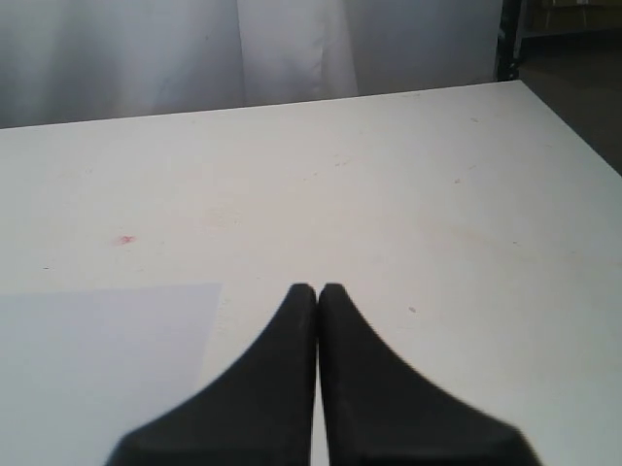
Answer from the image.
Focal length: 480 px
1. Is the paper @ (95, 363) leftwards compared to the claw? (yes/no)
yes
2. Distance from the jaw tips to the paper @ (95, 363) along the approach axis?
17.3 centimetres more.
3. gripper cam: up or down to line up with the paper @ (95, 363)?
Down in the wrist-cam view.
